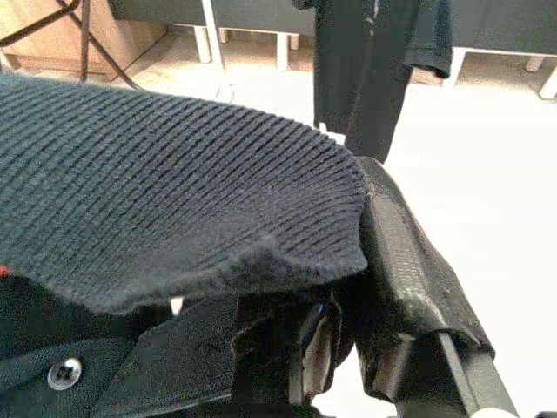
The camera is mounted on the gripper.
How far off is pixel (281, 292) from whoever took this picture in m? A rough figure will do.
=> 0.06 meters.
How far off is pixel (367, 259) from whoever took this picture in m? A rough figure will do.
=> 0.06 meters.
How far off is pixel (241, 342) from whoever took this picture in m? A rough figure will do.
=> 0.06 meters.
How far off is pixel (222, 114) from whoever took this picture in m? A rough figure will do.
=> 0.06 meters.
How far off is pixel (224, 191) from whoever took this picture in m? A rough figure will do.
=> 0.06 meters.
How far off is pixel (297, 144) from whoever took this picture in m? A rough figure will do.
=> 0.06 meters.
How far back from the lens is pixel (30, 176) in m? A rough figure will do.
=> 0.05 meters.
how far between pixel (30, 176) and pixel (297, 144)
Measure in m. A rough figure will do.
=> 0.04 meters.
